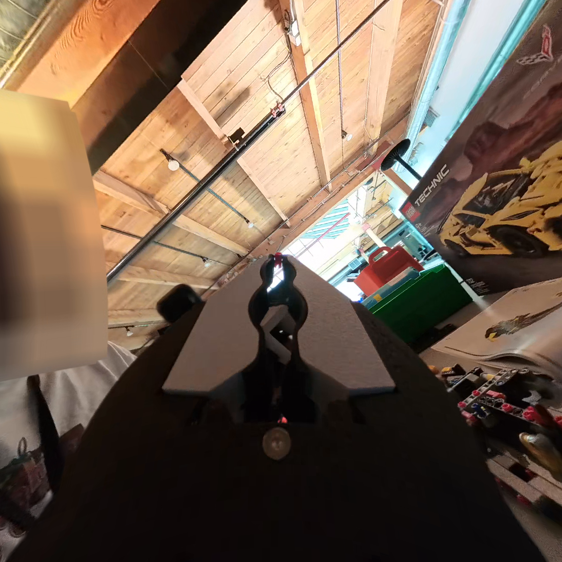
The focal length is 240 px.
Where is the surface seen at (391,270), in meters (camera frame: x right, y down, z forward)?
(0.679, -0.066, 1.452)

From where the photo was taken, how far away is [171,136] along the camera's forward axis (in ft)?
8.606

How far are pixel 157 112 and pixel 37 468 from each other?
2.957m

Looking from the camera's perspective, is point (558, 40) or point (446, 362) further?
point (446, 362)

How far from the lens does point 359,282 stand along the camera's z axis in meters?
1.719

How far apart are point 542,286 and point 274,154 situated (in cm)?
403.9

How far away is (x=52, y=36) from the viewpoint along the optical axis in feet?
4.317

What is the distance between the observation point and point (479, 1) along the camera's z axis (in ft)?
10.141

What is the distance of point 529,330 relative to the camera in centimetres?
26.1

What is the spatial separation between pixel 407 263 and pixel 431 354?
1.188 meters

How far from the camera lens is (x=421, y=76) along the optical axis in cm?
445.4

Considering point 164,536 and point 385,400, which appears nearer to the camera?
point 164,536

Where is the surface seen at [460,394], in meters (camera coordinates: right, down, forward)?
(0.175, 0.110, 0.229)

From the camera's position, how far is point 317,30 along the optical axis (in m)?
2.660

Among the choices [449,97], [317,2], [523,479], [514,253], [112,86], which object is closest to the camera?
[523,479]

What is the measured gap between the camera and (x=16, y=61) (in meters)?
1.337

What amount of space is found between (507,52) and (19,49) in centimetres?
553.3

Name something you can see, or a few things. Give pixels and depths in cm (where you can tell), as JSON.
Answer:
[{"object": "half-built model", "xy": [498, 401], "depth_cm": 17.0}, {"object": "small red peg", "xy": [278, 259]}]
